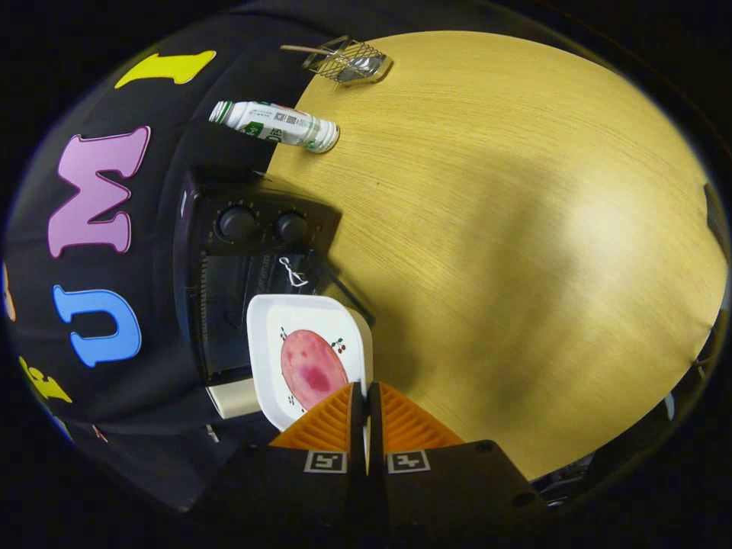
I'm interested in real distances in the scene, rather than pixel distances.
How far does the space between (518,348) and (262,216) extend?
306mm

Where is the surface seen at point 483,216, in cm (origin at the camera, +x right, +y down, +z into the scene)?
(11.2, -6.5, 21.4)

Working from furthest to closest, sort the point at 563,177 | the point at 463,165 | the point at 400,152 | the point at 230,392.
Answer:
the point at 230,392 → the point at 400,152 → the point at 463,165 → the point at 563,177

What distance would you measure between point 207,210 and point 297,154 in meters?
0.269

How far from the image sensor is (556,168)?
0.516ft

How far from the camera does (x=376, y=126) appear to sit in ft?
0.915

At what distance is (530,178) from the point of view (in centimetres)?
17.7

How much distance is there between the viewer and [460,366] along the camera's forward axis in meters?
0.241

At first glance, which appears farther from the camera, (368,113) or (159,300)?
(159,300)

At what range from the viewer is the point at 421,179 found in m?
0.251

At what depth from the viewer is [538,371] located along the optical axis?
18.2 cm

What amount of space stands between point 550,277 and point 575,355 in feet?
0.295

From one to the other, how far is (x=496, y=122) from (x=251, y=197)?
27.2 cm

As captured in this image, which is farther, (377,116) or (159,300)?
(159,300)

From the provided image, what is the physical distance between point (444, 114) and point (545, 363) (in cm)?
31.8

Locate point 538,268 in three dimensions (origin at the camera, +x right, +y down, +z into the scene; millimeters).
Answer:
(153, -8, 184)

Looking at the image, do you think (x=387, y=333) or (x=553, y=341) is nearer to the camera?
(x=553, y=341)

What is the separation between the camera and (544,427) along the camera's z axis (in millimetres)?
164

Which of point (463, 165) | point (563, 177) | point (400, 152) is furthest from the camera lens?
point (400, 152)

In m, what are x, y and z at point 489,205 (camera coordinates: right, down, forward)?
(0.116, -0.076, 0.209)

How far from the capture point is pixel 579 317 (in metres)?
0.157

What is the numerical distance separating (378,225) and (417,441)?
263mm

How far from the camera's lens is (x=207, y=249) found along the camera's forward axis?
0.230 meters
